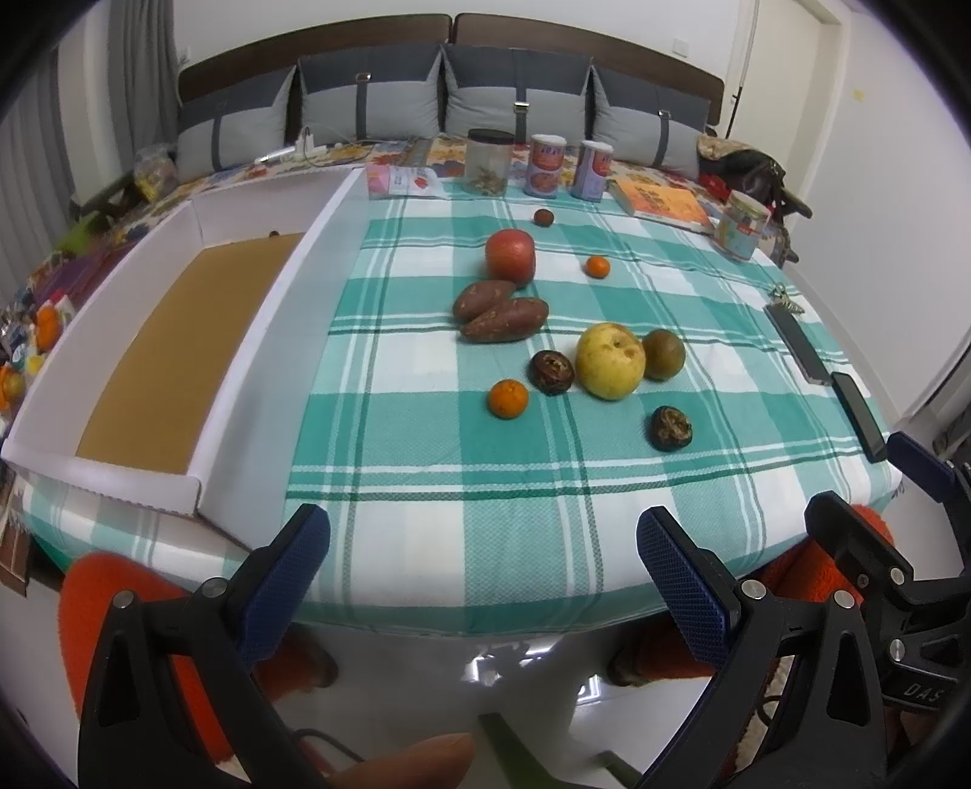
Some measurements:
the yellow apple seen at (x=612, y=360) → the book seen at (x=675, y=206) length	58.5 cm
